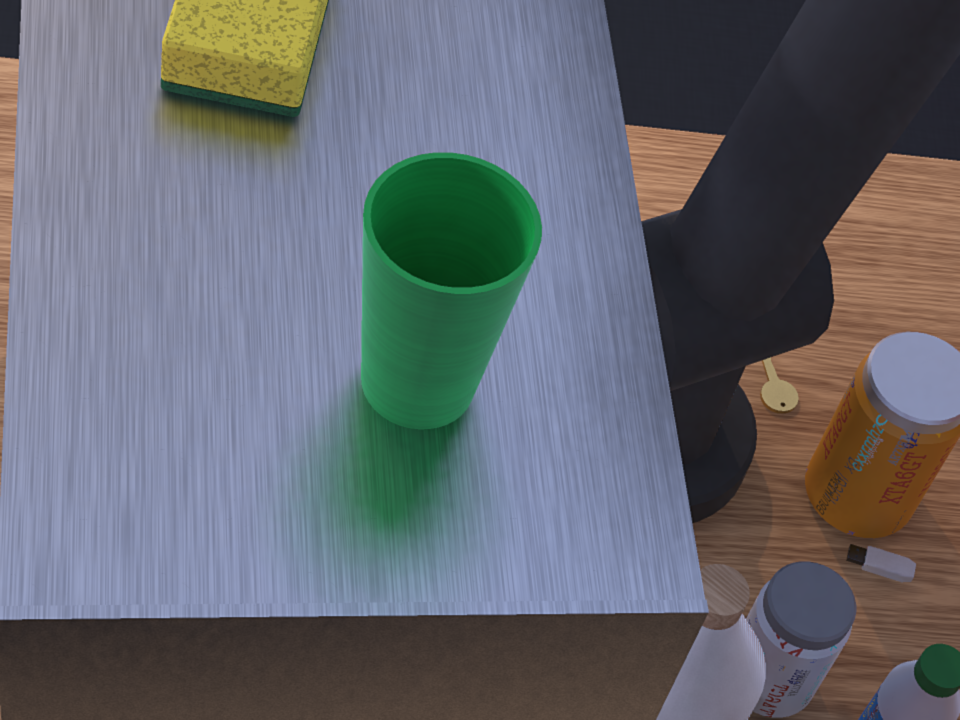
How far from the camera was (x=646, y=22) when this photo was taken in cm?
272.3

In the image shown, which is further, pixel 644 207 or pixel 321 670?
pixel 644 207

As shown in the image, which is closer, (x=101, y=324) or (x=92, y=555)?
(x=92, y=555)

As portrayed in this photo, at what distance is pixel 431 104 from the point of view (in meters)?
1.052

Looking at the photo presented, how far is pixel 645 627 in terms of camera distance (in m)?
0.915

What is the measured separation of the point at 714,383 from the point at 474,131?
400 millimetres

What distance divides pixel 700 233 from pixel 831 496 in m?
0.288

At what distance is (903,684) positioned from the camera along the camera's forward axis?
1310 millimetres

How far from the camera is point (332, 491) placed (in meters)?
0.916

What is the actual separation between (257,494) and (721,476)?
2.038 ft

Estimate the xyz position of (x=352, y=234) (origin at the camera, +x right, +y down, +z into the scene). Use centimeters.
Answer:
(-6.0, -5.9, 99.8)

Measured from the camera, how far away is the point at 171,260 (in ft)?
3.194

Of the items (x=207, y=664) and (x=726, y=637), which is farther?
(x=726, y=637)

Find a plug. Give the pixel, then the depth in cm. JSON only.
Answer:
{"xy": [882, 563], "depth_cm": 148.1}

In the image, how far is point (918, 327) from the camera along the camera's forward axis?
1621 millimetres

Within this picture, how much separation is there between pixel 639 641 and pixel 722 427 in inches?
23.04

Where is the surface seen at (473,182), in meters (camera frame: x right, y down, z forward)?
(-0.003, -0.074, 0.891)

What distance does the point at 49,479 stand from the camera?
899 mm
